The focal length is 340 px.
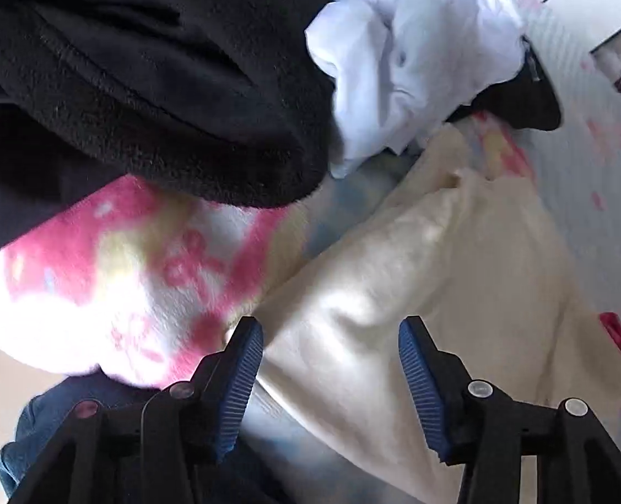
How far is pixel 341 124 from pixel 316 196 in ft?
0.116

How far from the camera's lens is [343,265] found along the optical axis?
0.441ft

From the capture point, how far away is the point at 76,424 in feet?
0.194

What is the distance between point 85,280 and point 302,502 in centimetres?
12.6

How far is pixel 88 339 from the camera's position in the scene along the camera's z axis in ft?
0.316

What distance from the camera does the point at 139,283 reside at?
99mm

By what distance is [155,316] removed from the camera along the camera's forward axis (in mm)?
100

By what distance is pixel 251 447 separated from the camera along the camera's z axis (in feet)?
0.399

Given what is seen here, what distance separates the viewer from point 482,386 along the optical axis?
7.5 centimetres

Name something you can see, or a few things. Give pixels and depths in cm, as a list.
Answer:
- blanket (143, 278): 10.0 cm
- white shirt (408, 36): 10.9 cm
- black fleece (127, 53): 7.9 cm

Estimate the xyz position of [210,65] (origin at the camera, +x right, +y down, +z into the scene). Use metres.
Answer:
(-0.031, -0.057, 0.090)

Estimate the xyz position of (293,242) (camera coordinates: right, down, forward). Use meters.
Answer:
(-0.006, -0.004, 0.132)

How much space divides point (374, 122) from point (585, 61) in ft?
3.440

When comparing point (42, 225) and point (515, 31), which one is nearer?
point (42, 225)

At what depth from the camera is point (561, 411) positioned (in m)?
0.061

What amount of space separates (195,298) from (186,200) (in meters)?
0.035

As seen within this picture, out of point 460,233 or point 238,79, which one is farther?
point 460,233

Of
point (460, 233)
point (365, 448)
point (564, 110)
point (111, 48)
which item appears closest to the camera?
point (111, 48)
